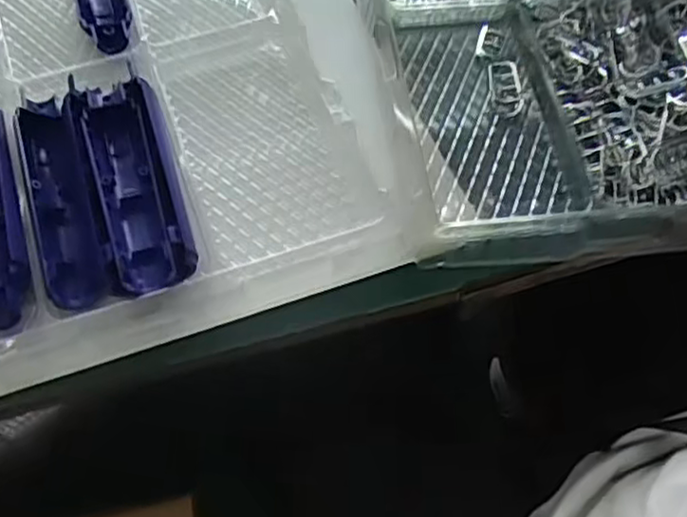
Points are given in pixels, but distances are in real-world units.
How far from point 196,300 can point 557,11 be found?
341 mm

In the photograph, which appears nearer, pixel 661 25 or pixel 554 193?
pixel 554 193

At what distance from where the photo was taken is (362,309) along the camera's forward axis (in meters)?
0.43

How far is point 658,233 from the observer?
0.44m

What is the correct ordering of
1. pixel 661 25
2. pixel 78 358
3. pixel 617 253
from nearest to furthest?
pixel 78 358 → pixel 617 253 → pixel 661 25

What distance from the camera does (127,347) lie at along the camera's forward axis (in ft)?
1.35

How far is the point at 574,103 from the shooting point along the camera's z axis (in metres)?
0.49

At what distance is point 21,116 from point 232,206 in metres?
0.16

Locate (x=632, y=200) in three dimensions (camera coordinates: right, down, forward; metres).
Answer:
(0.181, -0.037, 0.455)

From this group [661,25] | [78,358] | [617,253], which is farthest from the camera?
[661,25]

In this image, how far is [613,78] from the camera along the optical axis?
0.50m

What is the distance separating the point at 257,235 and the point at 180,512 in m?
0.23

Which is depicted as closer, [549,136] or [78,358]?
[78,358]

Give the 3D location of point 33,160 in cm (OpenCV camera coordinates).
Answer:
(-20.9, -6.6, 46.8)

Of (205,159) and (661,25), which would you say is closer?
(205,159)

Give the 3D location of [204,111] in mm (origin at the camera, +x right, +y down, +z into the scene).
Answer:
(-101, -106, 506)

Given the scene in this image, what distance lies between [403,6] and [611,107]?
0.17 metres

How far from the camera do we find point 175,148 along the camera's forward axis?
0.47 m

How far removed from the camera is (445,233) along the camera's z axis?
430mm

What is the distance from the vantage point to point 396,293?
0.44m

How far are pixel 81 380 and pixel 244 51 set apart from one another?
27.3cm

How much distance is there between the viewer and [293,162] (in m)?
0.48

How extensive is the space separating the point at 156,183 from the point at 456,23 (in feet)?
0.85
